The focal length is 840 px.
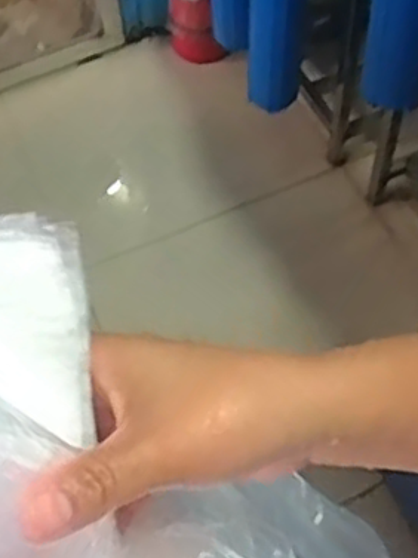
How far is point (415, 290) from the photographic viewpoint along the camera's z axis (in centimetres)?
159.5

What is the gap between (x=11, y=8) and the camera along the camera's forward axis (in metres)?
2.08

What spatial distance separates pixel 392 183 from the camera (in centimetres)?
172.9

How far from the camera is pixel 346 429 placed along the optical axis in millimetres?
327

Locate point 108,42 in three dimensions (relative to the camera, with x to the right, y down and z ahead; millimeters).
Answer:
(-238, -561, 1938)

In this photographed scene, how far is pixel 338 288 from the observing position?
158.1 centimetres

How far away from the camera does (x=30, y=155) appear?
5.950ft

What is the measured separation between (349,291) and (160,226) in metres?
0.48

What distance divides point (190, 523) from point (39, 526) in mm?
113

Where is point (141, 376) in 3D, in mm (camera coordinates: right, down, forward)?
(-24, 34, 315)

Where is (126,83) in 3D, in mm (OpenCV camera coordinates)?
(-191, -452, 1904)

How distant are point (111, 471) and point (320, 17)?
5.689 feet

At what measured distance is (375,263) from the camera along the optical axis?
1.62m

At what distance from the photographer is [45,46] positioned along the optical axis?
204.9cm

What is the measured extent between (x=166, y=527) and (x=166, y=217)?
1531mm

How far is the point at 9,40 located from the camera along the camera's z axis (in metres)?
2.04
